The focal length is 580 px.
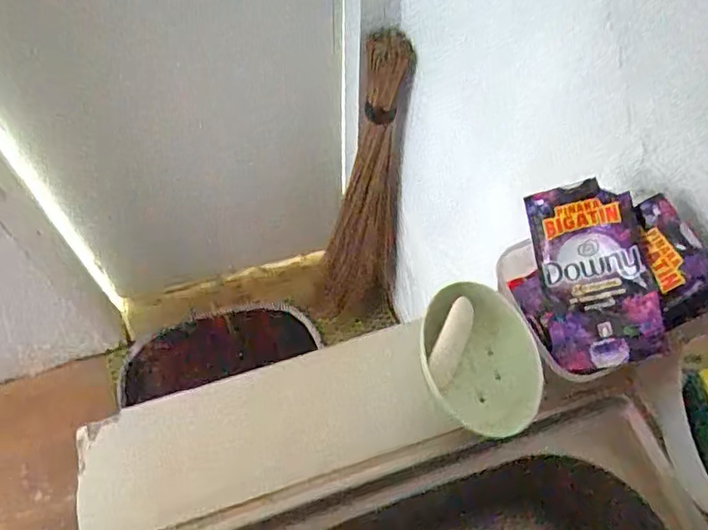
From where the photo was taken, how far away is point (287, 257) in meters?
1.585

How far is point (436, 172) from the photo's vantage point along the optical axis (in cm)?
129.3

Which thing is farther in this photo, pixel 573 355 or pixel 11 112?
pixel 11 112

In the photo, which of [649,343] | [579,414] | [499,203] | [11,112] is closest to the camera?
[649,343]

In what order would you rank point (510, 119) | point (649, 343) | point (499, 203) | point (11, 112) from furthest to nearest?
1. point (499, 203)
2. point (510, 119)
3. point (11, 112)
4. point (649, 343)

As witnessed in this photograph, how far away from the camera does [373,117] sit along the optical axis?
3.630 feet

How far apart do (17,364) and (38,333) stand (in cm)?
14.7

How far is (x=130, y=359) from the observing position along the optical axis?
4.670ft

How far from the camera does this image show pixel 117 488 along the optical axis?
1.458 ft

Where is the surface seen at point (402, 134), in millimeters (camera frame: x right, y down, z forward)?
(98, -263, 1170)

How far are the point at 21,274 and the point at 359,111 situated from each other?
67.7 centimetres

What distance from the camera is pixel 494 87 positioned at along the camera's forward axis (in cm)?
112.5

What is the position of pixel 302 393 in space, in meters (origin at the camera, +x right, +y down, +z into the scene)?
(-0.042, 0.106, 0.480)

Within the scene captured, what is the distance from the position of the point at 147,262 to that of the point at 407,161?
689mm

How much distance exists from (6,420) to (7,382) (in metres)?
0.104

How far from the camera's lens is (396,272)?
1.498m

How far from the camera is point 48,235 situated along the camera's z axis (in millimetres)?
1017

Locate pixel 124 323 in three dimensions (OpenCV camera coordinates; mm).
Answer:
(-579, 149, 1466)

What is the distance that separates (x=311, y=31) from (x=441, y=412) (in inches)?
23.66

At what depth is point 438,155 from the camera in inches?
49.21

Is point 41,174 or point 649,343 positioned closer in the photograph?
point 649,343

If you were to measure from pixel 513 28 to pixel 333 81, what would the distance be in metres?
0.334

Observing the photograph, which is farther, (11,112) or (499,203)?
(499,203)
